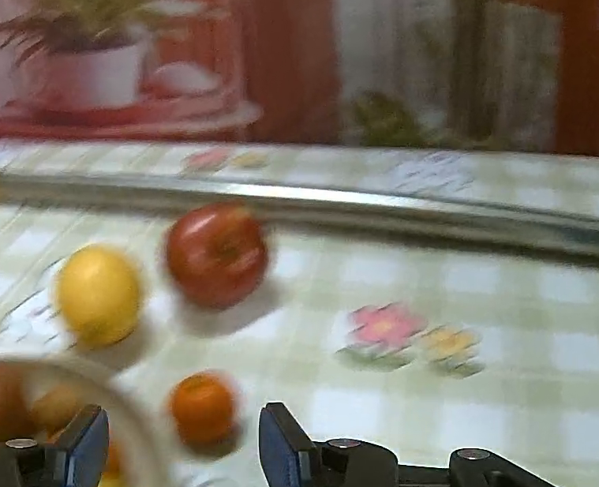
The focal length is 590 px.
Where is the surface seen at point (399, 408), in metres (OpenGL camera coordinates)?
(0.053, -0.082, -0.290)

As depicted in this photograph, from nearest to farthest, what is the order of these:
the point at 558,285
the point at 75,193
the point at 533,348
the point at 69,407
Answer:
the point at 69,407
the point at 533,348
the point at 558,285
the point at 75,193

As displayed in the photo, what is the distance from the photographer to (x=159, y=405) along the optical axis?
29.5 cm

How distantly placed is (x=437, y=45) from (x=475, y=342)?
479 millimetres

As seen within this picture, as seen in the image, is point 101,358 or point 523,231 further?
point 523,231

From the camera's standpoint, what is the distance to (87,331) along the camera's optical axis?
308mm

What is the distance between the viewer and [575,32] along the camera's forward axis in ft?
2.15

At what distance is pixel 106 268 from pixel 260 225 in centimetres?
9.5

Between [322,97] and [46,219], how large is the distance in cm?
41.4

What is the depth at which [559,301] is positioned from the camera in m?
0.35

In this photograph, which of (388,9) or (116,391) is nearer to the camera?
(116,391)

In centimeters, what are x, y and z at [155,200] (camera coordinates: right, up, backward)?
(-11.2, 3.4, -45.4)

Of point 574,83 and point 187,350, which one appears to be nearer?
point 187,350

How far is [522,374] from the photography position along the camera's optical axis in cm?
30.5

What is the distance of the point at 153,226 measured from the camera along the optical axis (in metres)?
0.45

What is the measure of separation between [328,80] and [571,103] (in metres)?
0.32

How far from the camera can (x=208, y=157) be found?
22.00 inches

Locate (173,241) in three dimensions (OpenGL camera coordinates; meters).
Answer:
(-0.074, 0.001, -0.341)

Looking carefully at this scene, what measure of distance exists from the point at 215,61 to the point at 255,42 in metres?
0.06

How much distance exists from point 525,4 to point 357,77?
0.786 feet

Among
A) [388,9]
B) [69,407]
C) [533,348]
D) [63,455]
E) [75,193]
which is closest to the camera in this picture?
[63,455]

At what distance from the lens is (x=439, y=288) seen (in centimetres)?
37.2

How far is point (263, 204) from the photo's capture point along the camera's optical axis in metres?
0.43
